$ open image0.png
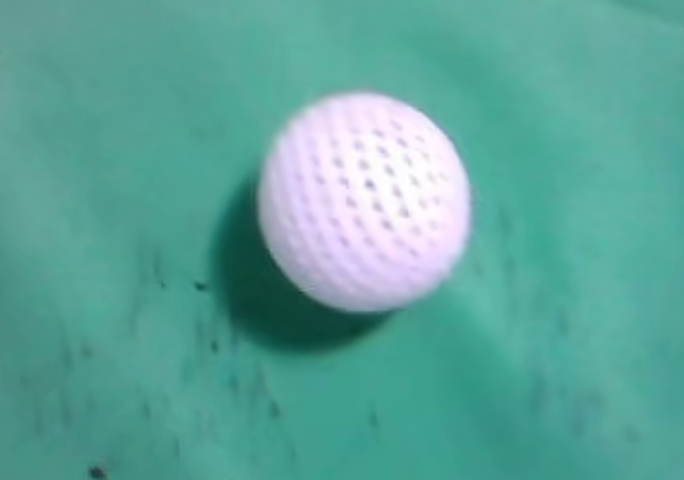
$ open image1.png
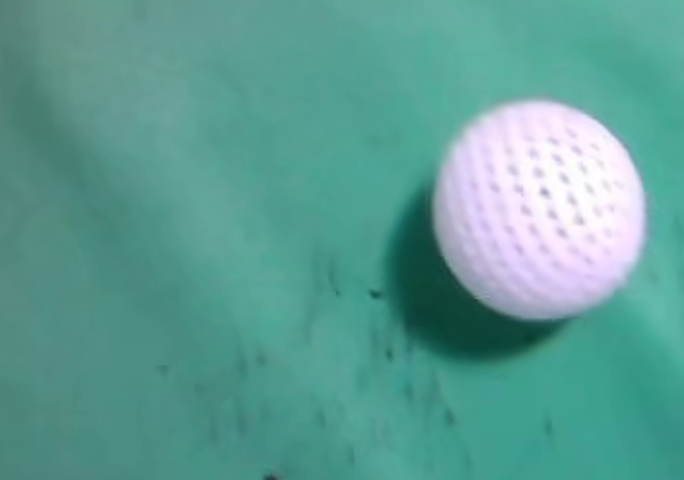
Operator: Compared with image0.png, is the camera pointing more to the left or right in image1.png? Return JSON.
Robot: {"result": "left"}
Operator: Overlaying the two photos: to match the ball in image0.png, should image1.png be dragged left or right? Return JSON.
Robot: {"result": "left"}
